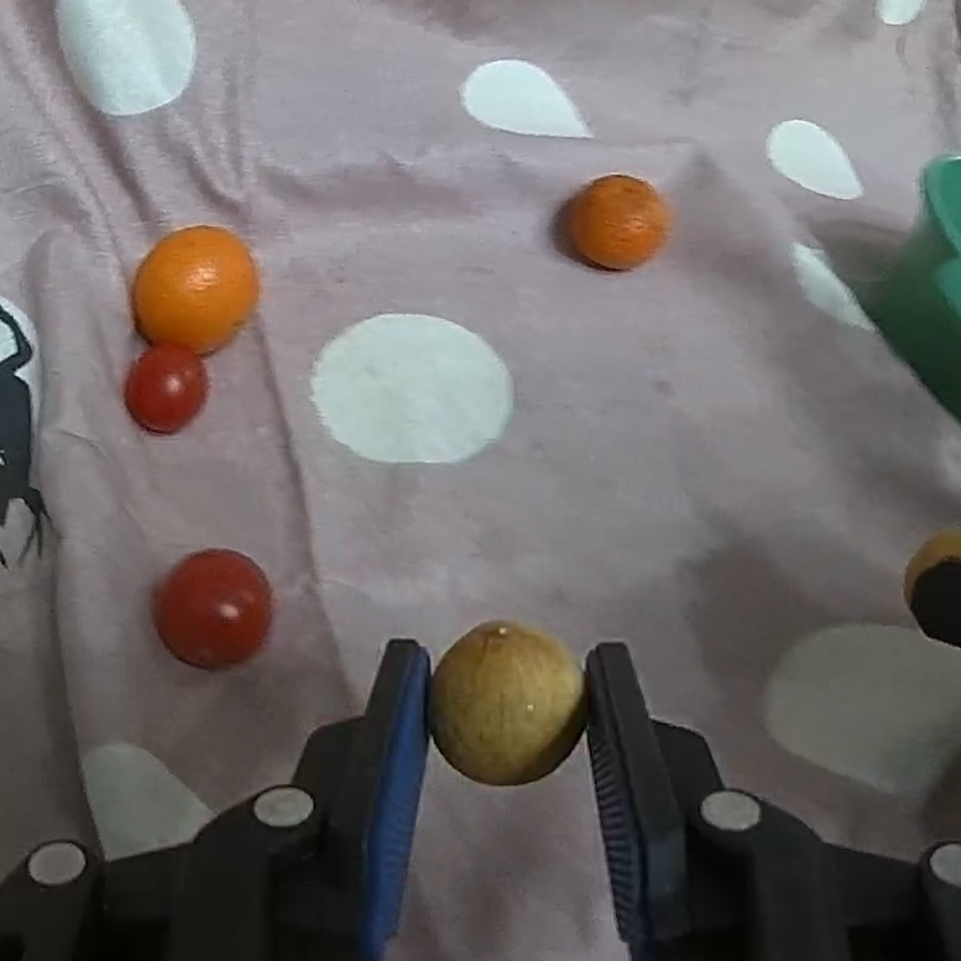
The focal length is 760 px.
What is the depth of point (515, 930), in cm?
13.1
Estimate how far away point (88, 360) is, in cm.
19.3
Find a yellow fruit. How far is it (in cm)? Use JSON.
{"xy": [503, 684], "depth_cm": 10.2}
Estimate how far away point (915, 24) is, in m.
0.428
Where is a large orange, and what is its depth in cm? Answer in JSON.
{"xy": [194, 293], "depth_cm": 21.8}
